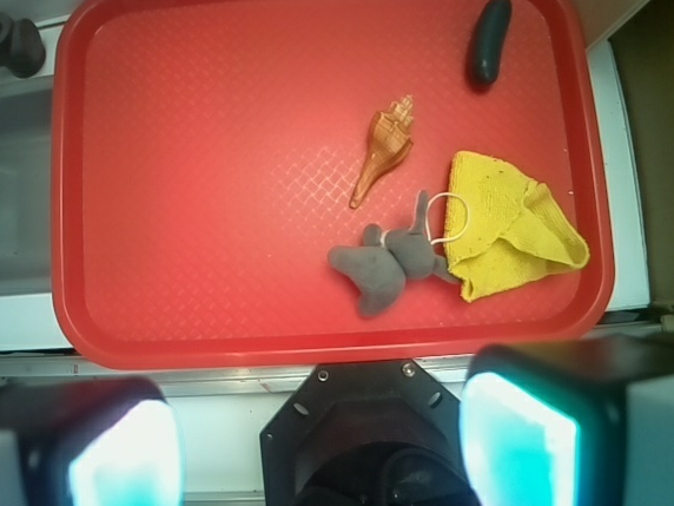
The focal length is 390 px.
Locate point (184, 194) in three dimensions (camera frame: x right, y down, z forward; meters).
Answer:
(-0.118, -0.046, 0.298)

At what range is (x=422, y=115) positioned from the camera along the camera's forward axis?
302mm

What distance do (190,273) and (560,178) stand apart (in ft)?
0.96

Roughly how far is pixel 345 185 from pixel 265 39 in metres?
0.14

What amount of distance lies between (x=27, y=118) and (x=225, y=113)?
19.0 cm

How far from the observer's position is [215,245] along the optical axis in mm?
293

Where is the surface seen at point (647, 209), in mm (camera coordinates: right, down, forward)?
(249, -35, 300)

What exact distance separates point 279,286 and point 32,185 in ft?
0.78

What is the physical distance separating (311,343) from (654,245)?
279 millimetres

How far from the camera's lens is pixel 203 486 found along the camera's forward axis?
28.4cm

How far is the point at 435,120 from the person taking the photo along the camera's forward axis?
0.30 metres

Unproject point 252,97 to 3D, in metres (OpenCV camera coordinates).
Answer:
(-0.066, -0.123, 0.306)

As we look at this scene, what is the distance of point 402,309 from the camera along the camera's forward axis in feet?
0.93

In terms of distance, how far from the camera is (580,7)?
28.9 cm

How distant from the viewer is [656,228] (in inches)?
11.51

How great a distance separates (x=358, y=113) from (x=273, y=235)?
11.4cm

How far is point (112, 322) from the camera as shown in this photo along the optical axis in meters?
0.29

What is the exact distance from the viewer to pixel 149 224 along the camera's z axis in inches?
11.69
